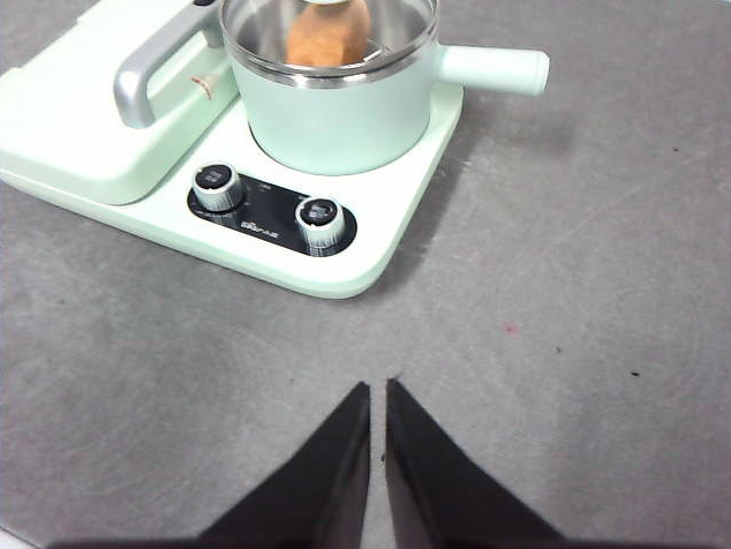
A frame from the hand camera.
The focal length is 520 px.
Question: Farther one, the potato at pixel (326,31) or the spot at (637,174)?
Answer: the spot at (637,174)

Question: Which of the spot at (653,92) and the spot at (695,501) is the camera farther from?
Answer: the spot at (653,92)

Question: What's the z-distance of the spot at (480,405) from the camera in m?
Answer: approximately 0.356 m

